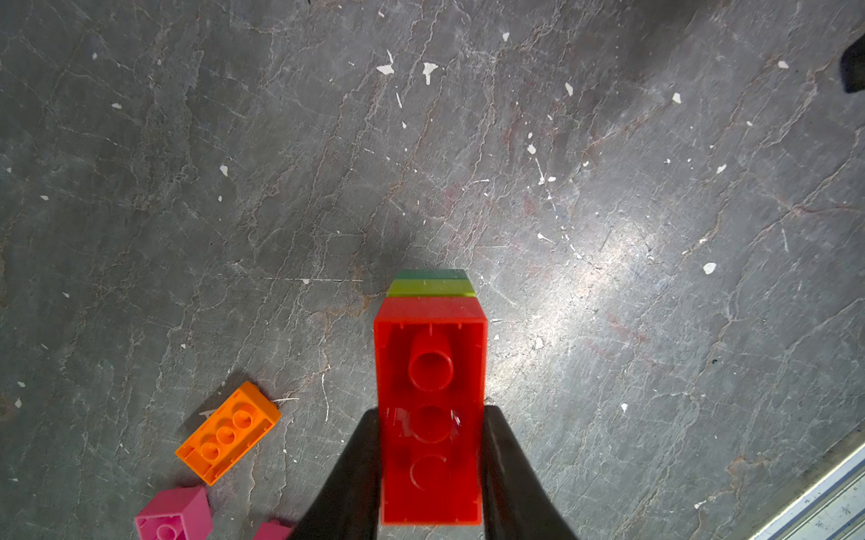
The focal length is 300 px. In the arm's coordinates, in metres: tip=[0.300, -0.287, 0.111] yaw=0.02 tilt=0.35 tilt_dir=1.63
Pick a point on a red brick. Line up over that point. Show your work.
Red brick: pixel (431, 355)
Where the gripper would land: (432, 429)
Error right in the image ≈ 0.001 m
Error up in the image ≈ 0.027 m
Image right, in the arm's axes = (cos(yaw), sin(yaw)) = (cos(0.02), sin(0.02)) = (1.000, 0.020)
Image up, in the arm's axes = (-sin(yaw), cos(yaw)) = (-0.020, 1.000)
Move = error right · image right + error up · image up = 0.001 · (1.000, 0.020) + 0.027 · (-0.020, 1.000) = (0.000, 0.027) m
Goal = tip + move = (0.300, -0.287) + (0.000, 0.027) = (0.300, -0.260) m
Length of the move = √(0.000² + 0.027²) = 0.027 m
Already lined up (within 0.02 m)? 0.027 ≥ 0.02, so no
